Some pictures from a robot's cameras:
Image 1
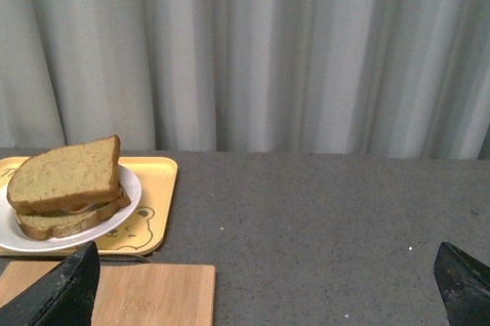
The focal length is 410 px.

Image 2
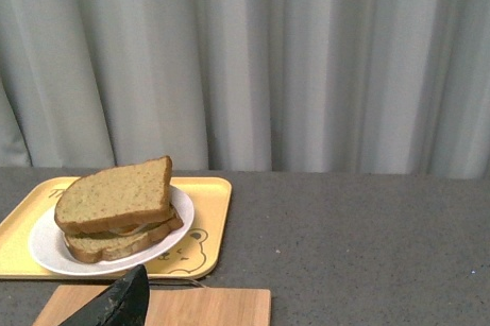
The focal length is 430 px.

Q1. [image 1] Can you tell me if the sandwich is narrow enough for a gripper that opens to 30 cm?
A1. Yes

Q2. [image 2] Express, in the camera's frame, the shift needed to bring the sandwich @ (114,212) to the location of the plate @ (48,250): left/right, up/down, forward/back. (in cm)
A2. Left: 8.6 cm; down: 4.6 cm; forward: 1.6 cm

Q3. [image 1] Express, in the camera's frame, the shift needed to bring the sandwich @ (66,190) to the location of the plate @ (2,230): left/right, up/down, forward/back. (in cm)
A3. Left: 8.2 cm; down: 4.9 cm; forward: 0.7 cm

